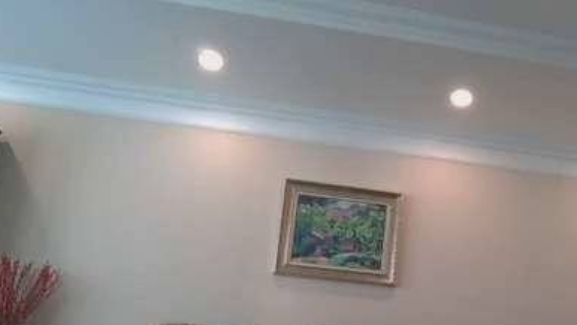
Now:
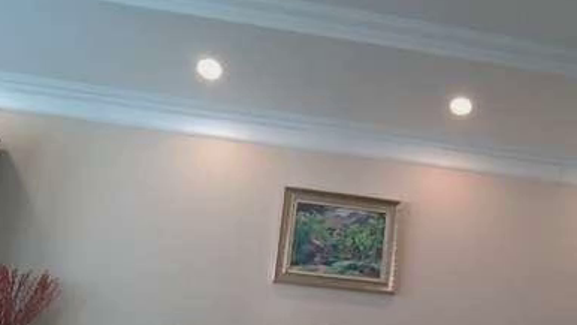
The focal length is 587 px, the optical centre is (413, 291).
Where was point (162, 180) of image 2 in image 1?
[163, 172]
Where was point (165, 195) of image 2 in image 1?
[166, 187]
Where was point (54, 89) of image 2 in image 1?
[55, 81]
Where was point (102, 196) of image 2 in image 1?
[103, 188]
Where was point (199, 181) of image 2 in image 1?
[200, 174]
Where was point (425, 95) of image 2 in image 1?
[425, 87]
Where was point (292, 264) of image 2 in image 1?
[293, 256]
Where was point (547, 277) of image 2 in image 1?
[548, 270]
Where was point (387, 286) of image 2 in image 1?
[388, 278]
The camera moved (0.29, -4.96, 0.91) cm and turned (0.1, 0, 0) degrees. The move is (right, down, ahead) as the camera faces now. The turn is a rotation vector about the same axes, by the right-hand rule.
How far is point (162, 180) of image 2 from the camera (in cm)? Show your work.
Same point in image 1: (163, 172)
Lens distortion: small
Without the rotation = (163, 172) rotated by (-0.1, 0, 0) degrees = (163, 173)
Shift in y = 173 − 180 = -7 px, too small to triangulate
Estimated depth ≈ 384.2 cm
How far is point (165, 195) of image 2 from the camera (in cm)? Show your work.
Same point in image 1: (166, 187)
Lens distortion: small
Without the rotation = (166, 187) rotated by (-0.1, 0, 0) degrees = (166, 188)
Shift in y = 188 − 195 = -7 px, too small to triangulate
Estimated depth ≈ 382.9 cm
